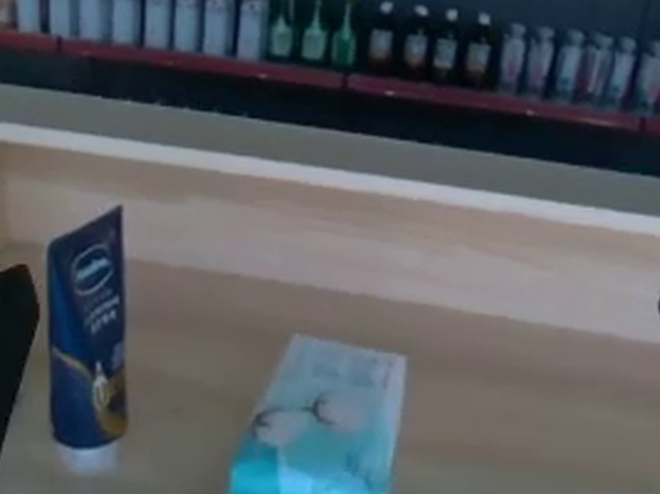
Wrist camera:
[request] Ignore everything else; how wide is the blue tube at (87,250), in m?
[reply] 0.050 meters
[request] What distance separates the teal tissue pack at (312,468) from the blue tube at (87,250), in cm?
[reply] 20.2 centimeters
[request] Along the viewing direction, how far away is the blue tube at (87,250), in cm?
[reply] 49.9 centimeters
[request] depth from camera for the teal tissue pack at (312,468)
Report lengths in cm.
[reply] 53.4 centimeters
